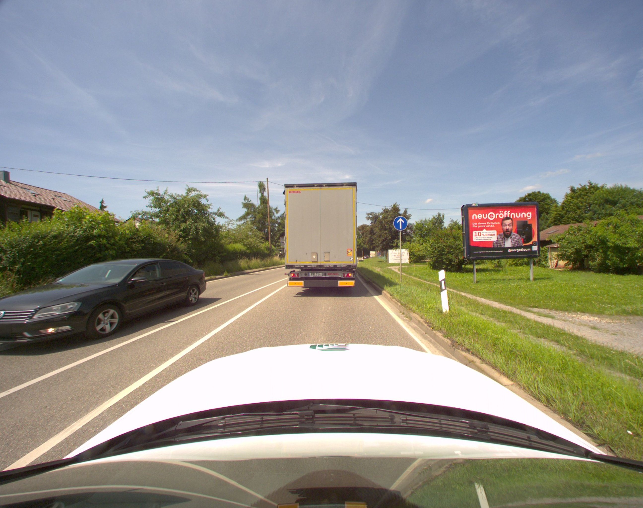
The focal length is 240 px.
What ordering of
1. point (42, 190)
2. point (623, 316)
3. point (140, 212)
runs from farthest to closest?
point (42, 190), point (140, 212), point (623, 316)

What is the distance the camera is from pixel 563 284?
35.3ft

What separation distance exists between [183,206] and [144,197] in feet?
7.58

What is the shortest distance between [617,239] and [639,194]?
35853mm

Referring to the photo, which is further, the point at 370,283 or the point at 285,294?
the point at 370,283

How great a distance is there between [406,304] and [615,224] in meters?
16.3

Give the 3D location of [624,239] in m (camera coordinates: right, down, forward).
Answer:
(16.09, -0.70, 12.97)

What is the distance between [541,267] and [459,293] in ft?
46.1

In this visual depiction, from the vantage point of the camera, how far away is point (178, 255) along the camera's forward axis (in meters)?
14.2

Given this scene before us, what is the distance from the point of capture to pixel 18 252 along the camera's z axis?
296 inches

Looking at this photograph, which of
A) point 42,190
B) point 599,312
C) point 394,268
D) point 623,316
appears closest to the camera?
point 623,316

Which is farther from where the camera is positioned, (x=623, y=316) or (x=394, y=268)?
(x=394, y=268)

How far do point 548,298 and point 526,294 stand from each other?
2.28 ft

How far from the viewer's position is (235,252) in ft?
73.1

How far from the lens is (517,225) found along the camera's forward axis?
40.4ft

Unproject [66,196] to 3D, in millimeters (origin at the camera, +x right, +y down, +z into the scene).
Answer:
(-33279, -7116, 30826)

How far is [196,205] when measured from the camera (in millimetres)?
17245

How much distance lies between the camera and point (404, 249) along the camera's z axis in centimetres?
3044

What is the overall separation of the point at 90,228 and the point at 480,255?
56.6 feet

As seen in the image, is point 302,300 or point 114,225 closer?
point 302,300

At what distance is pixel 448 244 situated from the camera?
17.7 meters

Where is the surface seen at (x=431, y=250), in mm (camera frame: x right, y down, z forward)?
(8556, -126, 19538)

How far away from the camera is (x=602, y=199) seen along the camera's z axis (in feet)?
112
